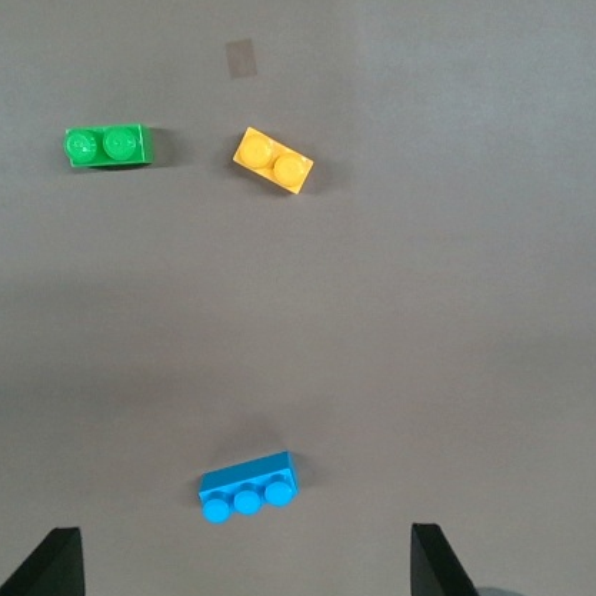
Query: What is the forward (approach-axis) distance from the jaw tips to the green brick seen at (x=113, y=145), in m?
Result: About 0.299m
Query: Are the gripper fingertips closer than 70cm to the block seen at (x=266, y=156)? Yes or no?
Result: Yes
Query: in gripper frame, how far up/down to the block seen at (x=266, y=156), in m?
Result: Up: 0.176m
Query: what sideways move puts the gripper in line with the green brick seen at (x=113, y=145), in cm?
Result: Left: 12.9cm
